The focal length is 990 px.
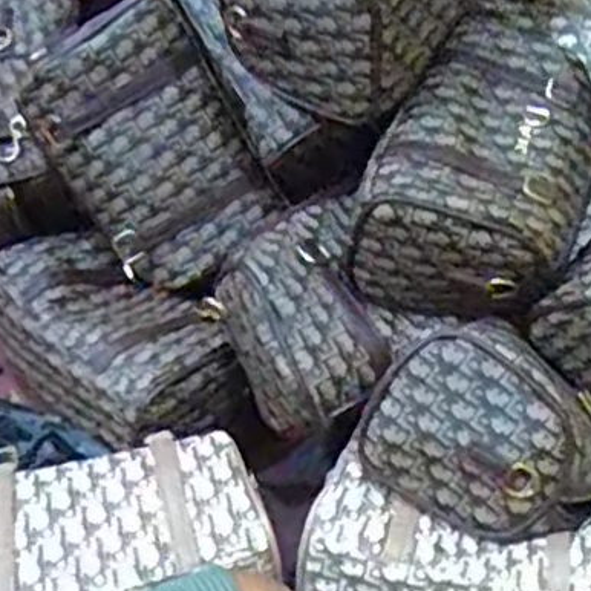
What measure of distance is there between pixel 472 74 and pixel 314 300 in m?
0.214

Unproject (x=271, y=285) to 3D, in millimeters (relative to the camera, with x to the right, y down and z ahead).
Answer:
(-16, -7, 701)

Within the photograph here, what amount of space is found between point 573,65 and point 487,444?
1.002ft

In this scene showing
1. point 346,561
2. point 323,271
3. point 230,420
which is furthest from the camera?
point 230,420

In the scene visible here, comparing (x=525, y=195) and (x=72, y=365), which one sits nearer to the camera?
(x=525, y=195)

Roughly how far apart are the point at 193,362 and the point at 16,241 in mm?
237

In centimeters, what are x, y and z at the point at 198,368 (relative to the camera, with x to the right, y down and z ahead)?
(-7.4, 5.6, 77.8)

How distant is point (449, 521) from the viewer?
657 mm

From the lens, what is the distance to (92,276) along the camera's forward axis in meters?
0.877

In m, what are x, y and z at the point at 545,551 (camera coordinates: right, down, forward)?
(0.164, 0.168, 0.638)

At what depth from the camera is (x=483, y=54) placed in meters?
0.756

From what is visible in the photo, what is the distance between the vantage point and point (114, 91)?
800 mm

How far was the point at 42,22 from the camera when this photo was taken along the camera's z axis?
999mm

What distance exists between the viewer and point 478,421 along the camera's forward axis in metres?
0.637

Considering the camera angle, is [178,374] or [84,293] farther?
[84,293]

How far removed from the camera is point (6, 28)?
3.202ft

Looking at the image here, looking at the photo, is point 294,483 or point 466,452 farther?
point 294,483

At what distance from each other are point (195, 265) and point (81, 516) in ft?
0.813

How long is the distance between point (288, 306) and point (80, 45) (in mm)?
289

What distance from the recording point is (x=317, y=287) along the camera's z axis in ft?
2.334

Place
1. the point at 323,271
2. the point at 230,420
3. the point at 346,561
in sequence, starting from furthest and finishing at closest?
1. the point at 230,420
2. the point at 323,271
3. the point at 346,561

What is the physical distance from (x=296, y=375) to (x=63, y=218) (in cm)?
31.1

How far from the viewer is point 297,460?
2.777ft
